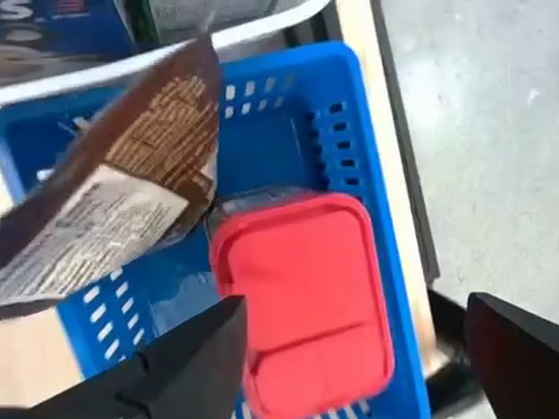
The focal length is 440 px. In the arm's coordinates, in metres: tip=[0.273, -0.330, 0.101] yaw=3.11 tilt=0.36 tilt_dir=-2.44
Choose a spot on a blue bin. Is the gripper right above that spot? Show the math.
Blue bin: pixel (295, 131)
Spot straight below the gripper: (342, 296)
Gap right in the image ≈ 0.002 m
Gap up in the image ≈ 0.057 m
Image right, in the arm's axes = (cos(yaw), sin(yaw)) = (cos(3.11), sin(3.11)) = (-1.000, 0.032)
Image up, in the arm's axes = (-sin(yaw), cos(yaw)) = (-0.032, -1.000)
Move = gap right · image right + gap up · image up = 0.002 · (-1.000, 0.032) + 0.057 · (-0.032, -1.000) = (-0.004, -0.057) m
New position = tip + move = (0.273, -0.330) + (-0.004, -0.057) = (0.269, -0.387) m
Length of the move = √((-0.004)² + (-0.057)²) = 0.057 m
Lined up (within 0.02 m)? 0.057 ≥ 0.02, so no
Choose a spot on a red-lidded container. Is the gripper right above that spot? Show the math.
Red-lidded container: pixel (293, 246)
Spot straight below the gripper: (342, 296)
Gap right in the image ≈ -0.014 m
Gap up in the image ≈ 0.016 m
Image right, in the arm's axes = (cos(yaw), sin(yaw)) = (cos(3.11), sin(3.11)) = (-1.000, 0.032)
Image up, in the arm's axes = (-sin(yaw), cos(yaw)) = (-0.032, -1.000)
Move = gap right · image right + gap up · image up = -0.014 · (-1.000, 0.032) + 0.016 · (-0.032, -1.000) = (0.013, -0.016) m
New position = tip + move = (0.273, -0.330) + (0.013, -0.016) = (0.286, -0.346) m
Length of the move = √(0.013² + (-0.016)²) = 0.021 m
Lined up (within 0.02 m)? 0.021 ≥ 0.02, so no
